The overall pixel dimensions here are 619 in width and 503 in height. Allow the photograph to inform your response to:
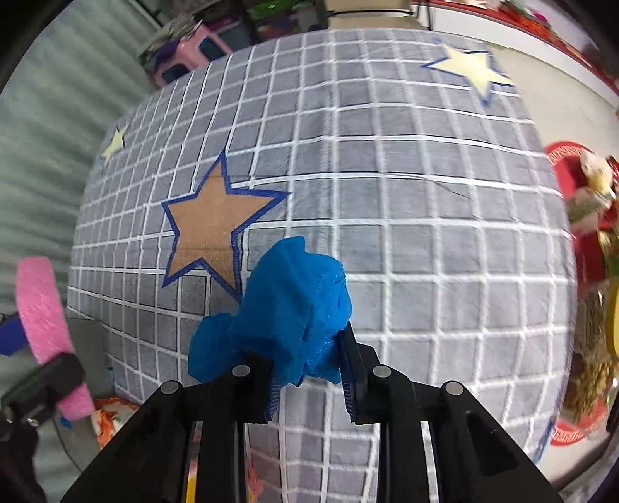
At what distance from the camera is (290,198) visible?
0.197 m

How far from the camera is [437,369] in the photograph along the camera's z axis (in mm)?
149

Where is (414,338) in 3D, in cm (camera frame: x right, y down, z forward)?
(7.5, 5.5, 15.7)

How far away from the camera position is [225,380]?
7.1cm

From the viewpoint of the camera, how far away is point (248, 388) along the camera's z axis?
0.237 ft

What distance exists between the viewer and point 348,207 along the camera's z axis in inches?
7.20

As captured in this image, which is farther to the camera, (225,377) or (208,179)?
(208,179)

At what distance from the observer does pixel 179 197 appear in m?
0.235

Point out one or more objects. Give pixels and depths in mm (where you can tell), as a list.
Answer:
- pink sponge (43, 310)
- crumpled blue cloth (279, 313)
- brown star (211, 232): 214 mm

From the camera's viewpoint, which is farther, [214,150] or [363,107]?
[214,150]

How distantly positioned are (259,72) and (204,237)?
0.229 metres

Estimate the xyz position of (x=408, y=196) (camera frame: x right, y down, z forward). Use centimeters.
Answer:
(7.6, -5.3, 17.2)

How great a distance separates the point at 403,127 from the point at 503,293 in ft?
0.545

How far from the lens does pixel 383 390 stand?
0.229 feet

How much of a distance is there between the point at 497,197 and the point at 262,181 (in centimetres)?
21.1

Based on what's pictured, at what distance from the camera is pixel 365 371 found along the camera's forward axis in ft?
0.252

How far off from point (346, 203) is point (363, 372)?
138 mm

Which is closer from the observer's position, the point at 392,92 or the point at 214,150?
the point at 392,92
